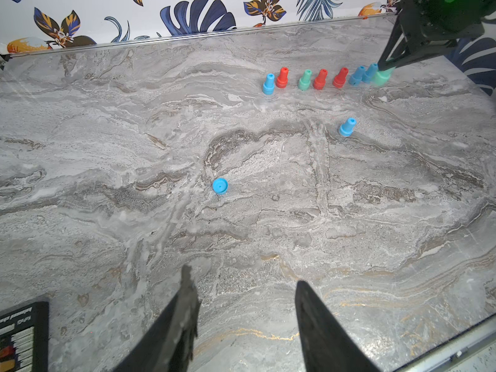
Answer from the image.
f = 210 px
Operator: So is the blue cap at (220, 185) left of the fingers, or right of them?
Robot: Left
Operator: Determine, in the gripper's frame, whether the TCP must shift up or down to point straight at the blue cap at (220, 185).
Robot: Down
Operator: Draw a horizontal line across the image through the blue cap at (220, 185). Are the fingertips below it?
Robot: Yes
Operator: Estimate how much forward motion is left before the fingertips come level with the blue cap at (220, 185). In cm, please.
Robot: Roughly 25 cm
